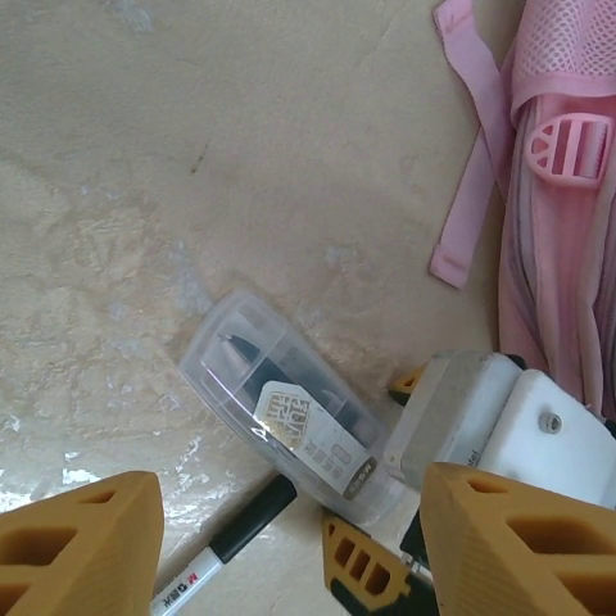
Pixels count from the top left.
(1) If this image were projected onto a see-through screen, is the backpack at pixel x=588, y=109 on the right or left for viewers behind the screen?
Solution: left
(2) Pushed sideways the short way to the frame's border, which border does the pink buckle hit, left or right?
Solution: right
